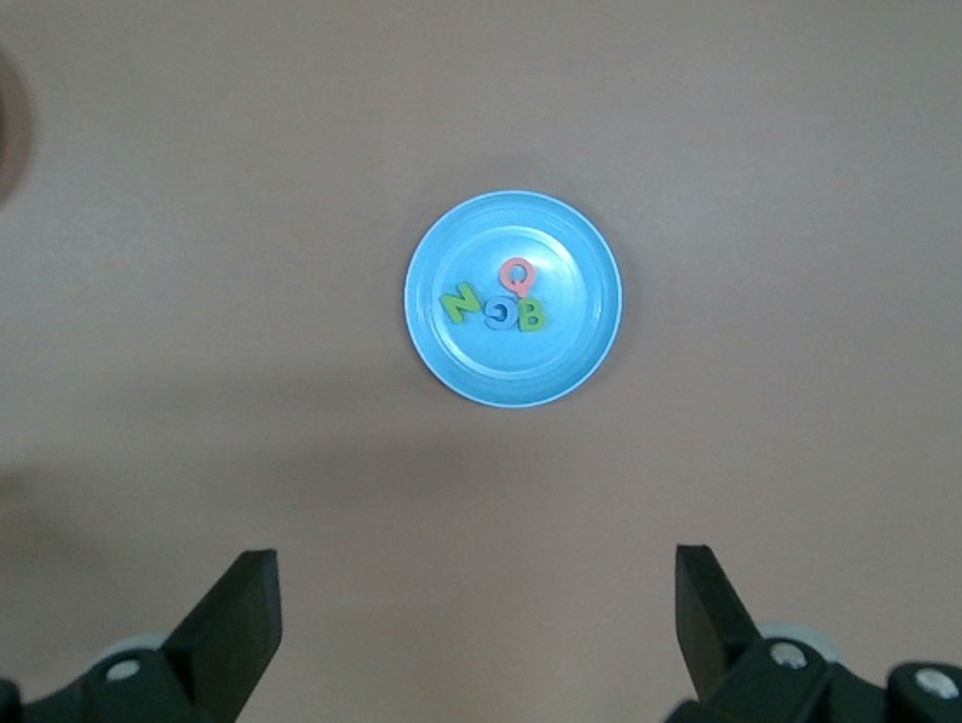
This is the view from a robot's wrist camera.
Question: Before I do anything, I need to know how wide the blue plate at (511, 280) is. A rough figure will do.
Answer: It's about 20 cm across.

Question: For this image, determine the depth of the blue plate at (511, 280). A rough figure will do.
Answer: It's roughly 63 cm from the lens.

